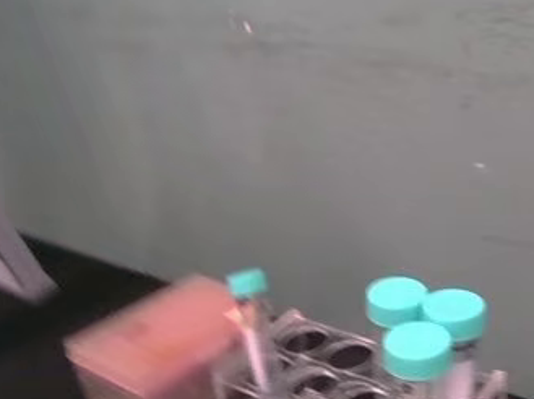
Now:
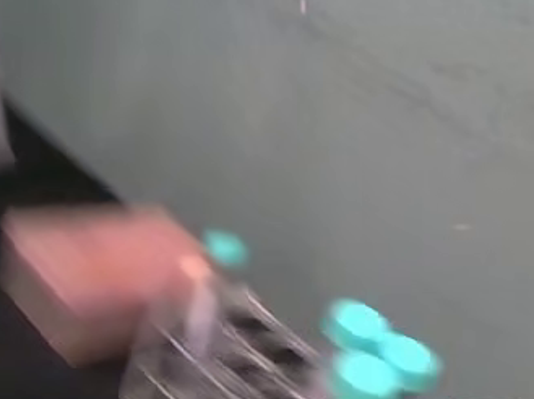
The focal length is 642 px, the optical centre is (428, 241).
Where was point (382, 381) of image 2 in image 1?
moved
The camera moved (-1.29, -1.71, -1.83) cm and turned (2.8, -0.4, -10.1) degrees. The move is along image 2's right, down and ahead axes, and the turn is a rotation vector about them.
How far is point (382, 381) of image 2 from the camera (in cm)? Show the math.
Same point in image 1: it moved, so can't triangulate
Depth ≈ 33.9 cm
